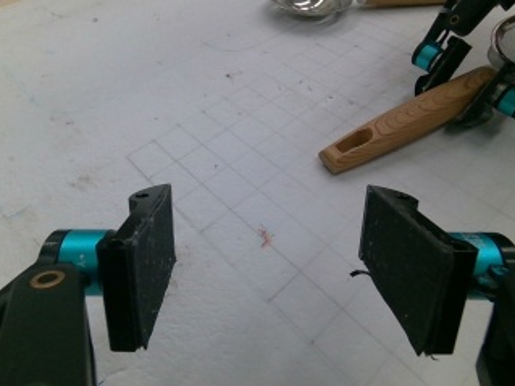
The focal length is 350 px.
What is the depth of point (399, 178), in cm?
19.1
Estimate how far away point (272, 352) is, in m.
0.138
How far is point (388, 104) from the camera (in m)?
0.230
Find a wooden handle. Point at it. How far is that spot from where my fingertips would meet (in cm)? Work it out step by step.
Where the fingertips would meet: pixel (265, 212), depth ≈ 11.2 cm
Wooden handle: pixel (414, 118), depth ≈ 19.4 cm
Ahead = object depth - fingertip depth = 19.4 - 11.2 = 8.2 cm
Right of the fingertips ≈ 9.1 cm
Down from the fingertips ≈ -4.8 cm
Distance = √(ahead² + right² + down²) = √(8.2² + 9.1² + (-4.8)²) = 13.2 cm
